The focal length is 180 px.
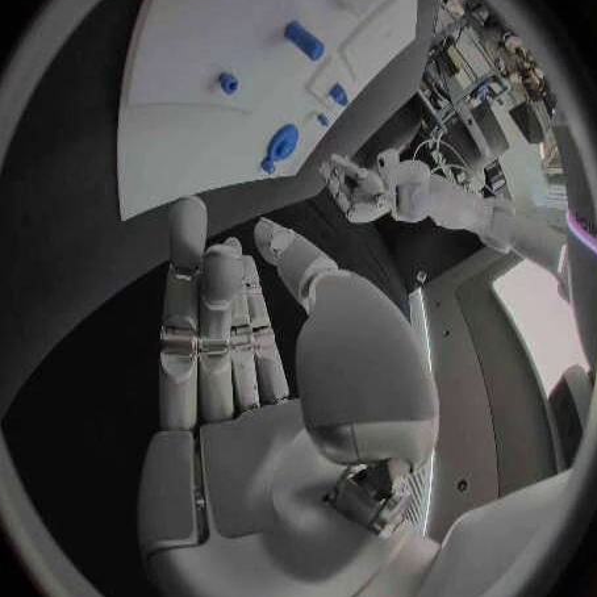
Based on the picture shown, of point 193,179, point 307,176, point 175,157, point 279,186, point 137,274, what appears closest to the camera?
point 175,157

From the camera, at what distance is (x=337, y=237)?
1.846 metres

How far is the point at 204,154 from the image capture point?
0.167 metres

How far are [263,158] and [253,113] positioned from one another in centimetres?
10.1

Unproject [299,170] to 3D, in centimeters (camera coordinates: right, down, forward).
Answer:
(0.5, -29.2, 45.4)

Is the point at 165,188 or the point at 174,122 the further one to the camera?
the point at 165,188

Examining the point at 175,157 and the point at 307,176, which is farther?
the point at 307,176

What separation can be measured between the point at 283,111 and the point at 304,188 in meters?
0.474

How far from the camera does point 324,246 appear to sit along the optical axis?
5.295 ft

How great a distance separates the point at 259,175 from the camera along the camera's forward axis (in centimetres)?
30.6

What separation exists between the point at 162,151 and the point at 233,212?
256 millimetres

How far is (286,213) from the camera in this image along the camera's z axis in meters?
1.342

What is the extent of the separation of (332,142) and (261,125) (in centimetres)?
33.2

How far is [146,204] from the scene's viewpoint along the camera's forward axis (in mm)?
148

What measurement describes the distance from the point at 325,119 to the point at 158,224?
0.304 metres

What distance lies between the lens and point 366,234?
8.071 ft

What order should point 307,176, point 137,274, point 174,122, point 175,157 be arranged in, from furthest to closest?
point 307,176 → point 137,274 → point 175,157 → point 174,122

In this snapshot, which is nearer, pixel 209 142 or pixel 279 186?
pixel 209 142

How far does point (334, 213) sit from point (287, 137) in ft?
6.196

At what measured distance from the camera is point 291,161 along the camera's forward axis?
14.06 inches

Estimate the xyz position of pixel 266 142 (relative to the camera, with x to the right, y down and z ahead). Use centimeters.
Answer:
(-4.9, -19.9, 23.7)

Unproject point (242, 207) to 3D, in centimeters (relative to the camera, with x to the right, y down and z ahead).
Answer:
(-13.1, -17.4, 38.5)

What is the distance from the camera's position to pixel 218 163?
0.656 ft
